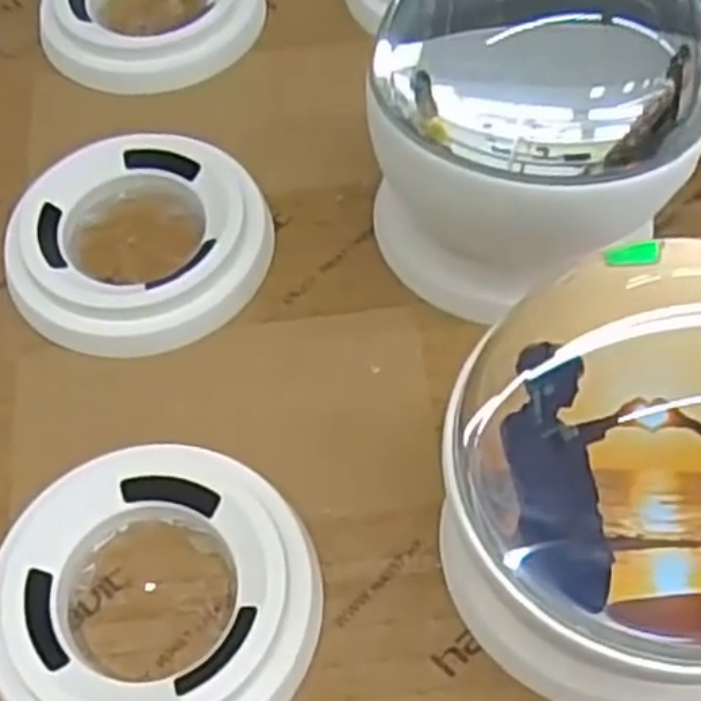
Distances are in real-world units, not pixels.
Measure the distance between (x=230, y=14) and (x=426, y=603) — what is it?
0.648ft

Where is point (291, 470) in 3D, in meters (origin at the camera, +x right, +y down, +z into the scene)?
(-0.014, 0.029, 0.218)

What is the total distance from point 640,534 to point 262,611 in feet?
0.249

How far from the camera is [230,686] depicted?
18.0 cm

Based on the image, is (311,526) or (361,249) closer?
(311,526)

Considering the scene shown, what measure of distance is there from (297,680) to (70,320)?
0.356 ft

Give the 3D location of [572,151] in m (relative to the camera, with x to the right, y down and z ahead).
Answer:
(0.041, -0.037, 0.177)

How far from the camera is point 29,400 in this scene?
0.757ft

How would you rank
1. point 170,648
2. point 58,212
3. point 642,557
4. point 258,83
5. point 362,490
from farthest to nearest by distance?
point 258,83
point 58,212
point 362,490
point 170,648
point 642,557

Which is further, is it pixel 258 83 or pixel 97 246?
pixel 258 83

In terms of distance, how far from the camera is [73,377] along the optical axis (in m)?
0.234

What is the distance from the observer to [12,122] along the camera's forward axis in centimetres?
28.6

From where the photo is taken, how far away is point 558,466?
17.8 cm

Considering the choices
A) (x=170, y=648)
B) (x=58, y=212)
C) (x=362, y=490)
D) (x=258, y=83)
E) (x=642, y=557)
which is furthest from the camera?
(x=258, y=83)

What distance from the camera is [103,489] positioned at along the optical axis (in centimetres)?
20.4

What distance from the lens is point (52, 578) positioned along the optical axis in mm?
195

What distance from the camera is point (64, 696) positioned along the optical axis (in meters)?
0.179

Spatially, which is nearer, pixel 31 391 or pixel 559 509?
pixel 559 509

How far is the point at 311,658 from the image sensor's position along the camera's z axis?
0.631 ft

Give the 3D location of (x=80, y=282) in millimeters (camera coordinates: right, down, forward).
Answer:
(-70, -17, 237)

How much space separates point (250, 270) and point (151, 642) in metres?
0.100
